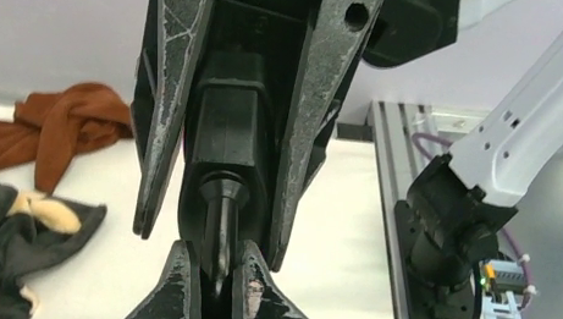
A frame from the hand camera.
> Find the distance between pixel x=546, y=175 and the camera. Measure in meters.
0.743 m.
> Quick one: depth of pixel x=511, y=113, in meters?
0.471 m.
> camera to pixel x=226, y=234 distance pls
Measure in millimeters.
127 mm.
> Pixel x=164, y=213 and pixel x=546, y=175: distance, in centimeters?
50.9 cm.
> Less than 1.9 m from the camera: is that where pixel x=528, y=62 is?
Yes.
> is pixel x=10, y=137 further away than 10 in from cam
Yes.
